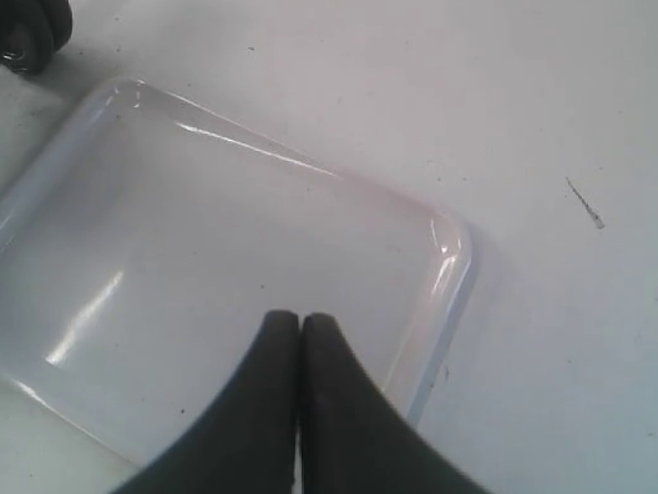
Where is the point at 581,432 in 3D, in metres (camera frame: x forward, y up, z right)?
(0.315, -0.089, 0.122)

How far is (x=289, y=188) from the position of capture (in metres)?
0.379

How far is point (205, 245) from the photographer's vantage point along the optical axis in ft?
1.192

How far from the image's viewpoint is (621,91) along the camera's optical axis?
0.406 metres

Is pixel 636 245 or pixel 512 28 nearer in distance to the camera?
pixel 636 245

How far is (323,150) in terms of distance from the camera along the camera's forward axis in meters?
0.391

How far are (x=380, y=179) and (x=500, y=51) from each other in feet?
0.442

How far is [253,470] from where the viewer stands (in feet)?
0.231

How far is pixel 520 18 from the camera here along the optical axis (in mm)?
438

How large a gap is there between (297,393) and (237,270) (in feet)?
0.859

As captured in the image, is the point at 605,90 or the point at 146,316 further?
the point at 605,90

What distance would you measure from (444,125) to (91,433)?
0.274 m

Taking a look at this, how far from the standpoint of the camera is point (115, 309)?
0.348m

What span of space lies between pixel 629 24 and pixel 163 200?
1.124ft

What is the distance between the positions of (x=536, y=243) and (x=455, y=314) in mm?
66

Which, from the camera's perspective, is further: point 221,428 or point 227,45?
point 227,45

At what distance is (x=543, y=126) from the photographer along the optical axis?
39.6 centimetres

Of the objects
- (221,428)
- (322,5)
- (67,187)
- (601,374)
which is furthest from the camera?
(322,5)

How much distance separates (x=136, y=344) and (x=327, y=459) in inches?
11.11

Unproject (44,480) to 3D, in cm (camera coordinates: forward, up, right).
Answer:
(31.0, -11.5, -14.0)

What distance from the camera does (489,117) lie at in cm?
40.0

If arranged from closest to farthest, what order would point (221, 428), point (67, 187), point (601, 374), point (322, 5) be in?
point (221, 428), point (601, 374), point (67, 187), point (322, 5)

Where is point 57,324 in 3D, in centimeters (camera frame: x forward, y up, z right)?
(34.5, -4.3, -15.2)
